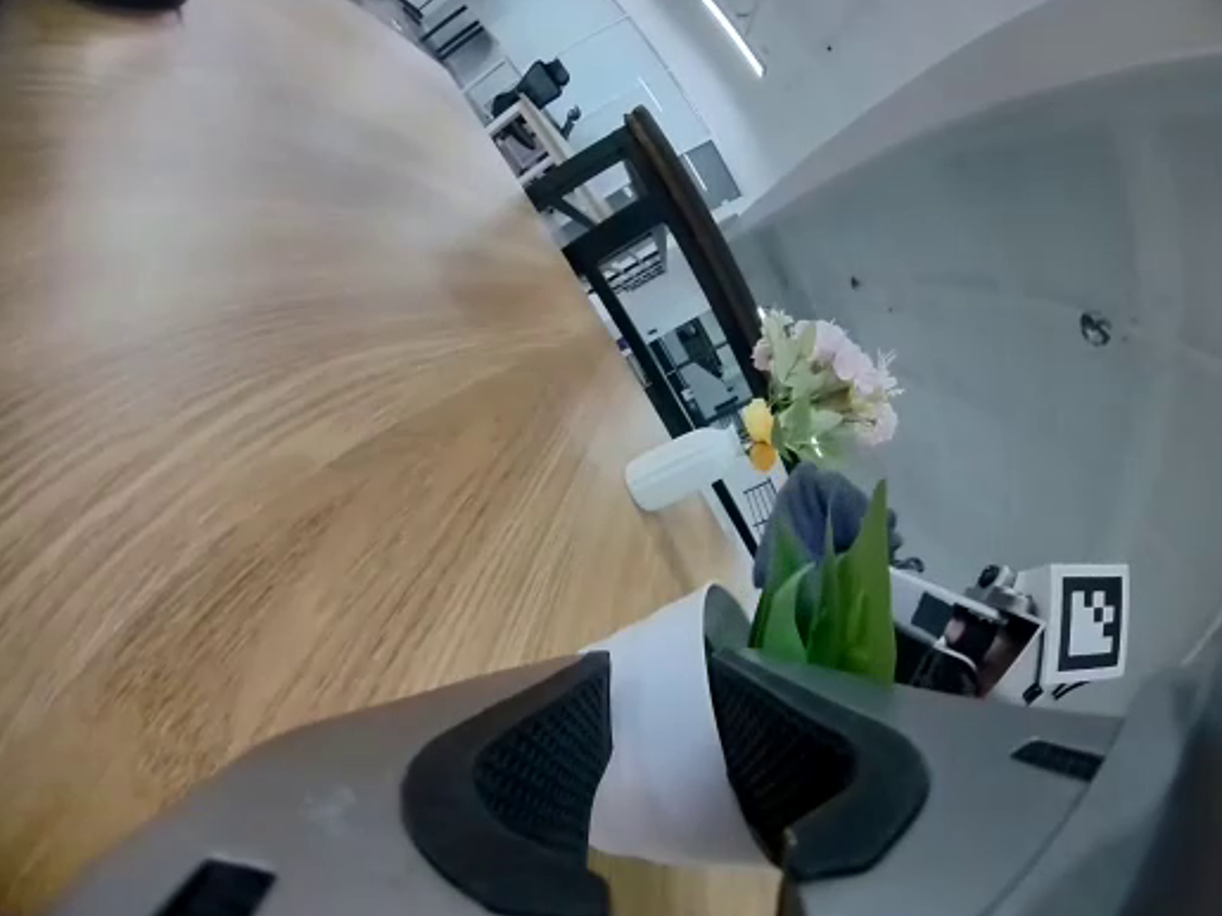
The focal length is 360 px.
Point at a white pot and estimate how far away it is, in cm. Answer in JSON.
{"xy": [696, 461], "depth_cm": 34.6}
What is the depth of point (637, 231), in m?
0.569
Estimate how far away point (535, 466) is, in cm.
23.6
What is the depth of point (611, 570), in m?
0.266
